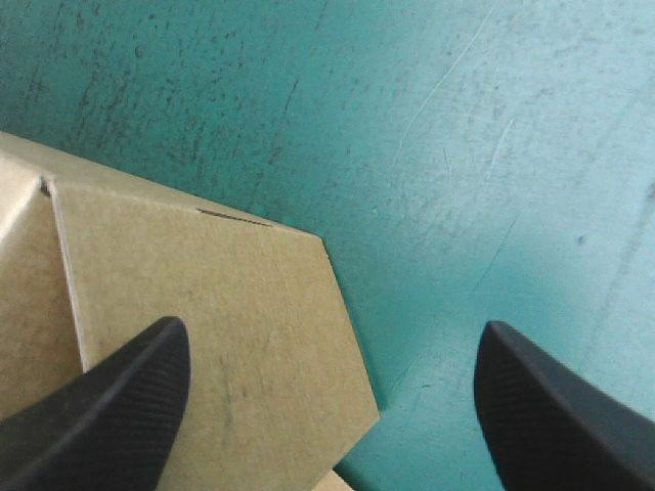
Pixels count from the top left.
Horizontal alignment with the brown cardboard box @ (107,251) requires moving which way, left or right?
Answer:
left
Tell me the along-axis distance from the gripper's tips to the brown cardboard box @ (107,251). Use millimetres. No need to be exact.
Answer:
6
How should the TCP move vertically in its camera image, up or down, to point straight at the brown cardboard box @ (107,251)?
Answer:
up
